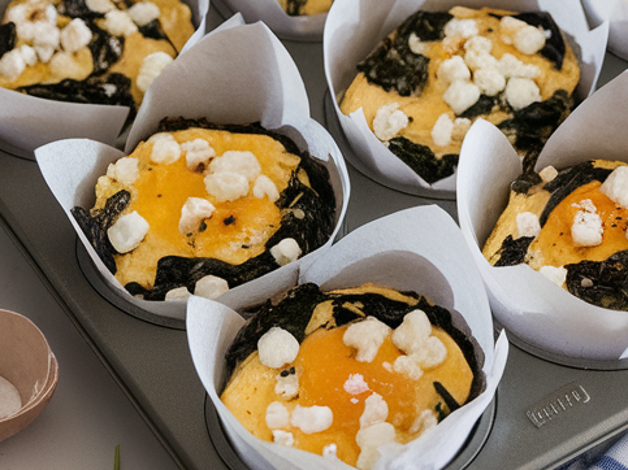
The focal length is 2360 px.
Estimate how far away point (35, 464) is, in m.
0.646
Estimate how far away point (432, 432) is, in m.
0.594
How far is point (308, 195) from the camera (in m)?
0.655
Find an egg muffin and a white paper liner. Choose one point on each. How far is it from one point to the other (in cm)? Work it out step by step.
Egg muffin: at (207, 210), depth ≈ 64.6 cm
White paper liner: at (354, 264), depth ≈ 63.6 cm
Gap in the image plane ≈ 4.3 cm
Depth gap = 64.6 − 63.6 = 1.0 cm
Total distance = √(gap in the image plane² + depth gap²) = √(4.3² + 1.0²) = 4.4 cm
